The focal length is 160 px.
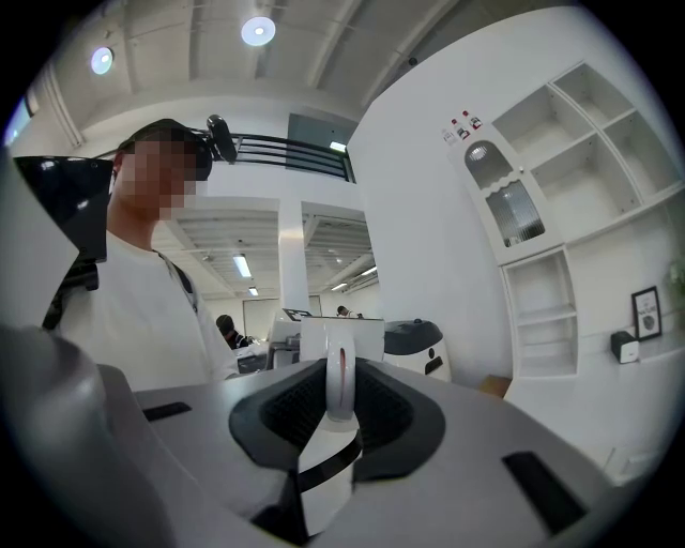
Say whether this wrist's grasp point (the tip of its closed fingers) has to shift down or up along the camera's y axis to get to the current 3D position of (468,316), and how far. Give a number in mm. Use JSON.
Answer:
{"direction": "down", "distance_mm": 215}

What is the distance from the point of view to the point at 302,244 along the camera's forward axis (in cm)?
144.6

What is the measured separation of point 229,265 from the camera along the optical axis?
326.1 centimetres

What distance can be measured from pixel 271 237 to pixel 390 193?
81.86 inches

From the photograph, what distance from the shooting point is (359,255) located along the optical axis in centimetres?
389.6

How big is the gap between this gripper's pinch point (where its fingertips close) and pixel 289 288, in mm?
1248

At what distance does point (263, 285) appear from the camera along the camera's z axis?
4788 mm

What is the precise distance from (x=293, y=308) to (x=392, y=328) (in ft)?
2.517

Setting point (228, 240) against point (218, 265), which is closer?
point (228, 240)

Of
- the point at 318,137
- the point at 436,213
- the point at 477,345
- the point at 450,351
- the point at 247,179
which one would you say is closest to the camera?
the point at 477,345

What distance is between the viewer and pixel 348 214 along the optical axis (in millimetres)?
1897

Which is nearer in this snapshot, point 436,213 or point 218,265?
point 436,213

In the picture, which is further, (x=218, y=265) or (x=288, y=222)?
(x=218, y=265)

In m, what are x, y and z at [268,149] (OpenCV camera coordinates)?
(-1.089, -1.810, 1.900)

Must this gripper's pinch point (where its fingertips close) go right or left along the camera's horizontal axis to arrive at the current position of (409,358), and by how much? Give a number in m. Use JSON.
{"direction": "right", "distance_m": 0.310}

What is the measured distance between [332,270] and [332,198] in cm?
296.2

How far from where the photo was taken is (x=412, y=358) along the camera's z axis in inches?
26.06

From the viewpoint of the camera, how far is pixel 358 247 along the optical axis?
3.514m

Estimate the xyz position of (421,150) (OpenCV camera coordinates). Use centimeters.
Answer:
(65.0, -102.0, 107.6)

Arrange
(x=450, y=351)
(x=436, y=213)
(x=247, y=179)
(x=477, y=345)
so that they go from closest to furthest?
(x=477, y=345) → (x=450, y=351) → (x=436, y=213) → (x=247, y=179)

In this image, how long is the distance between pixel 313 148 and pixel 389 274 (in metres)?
2.300

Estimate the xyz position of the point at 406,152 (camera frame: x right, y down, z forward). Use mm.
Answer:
(585, -1115, 1235)

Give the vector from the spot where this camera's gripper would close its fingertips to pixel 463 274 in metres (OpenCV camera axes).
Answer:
(0.767, -0.044, 0.771)

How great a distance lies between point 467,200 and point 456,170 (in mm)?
255

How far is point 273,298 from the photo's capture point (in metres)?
5.618

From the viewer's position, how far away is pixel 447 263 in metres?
0.981

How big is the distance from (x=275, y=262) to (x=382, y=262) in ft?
8.977
